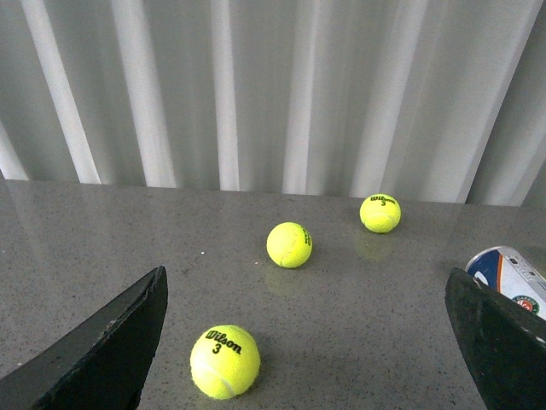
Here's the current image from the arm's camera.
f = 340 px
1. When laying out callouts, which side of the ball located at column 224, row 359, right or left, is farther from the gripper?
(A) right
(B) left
(B) left
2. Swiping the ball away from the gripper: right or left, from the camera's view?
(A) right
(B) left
(B) left
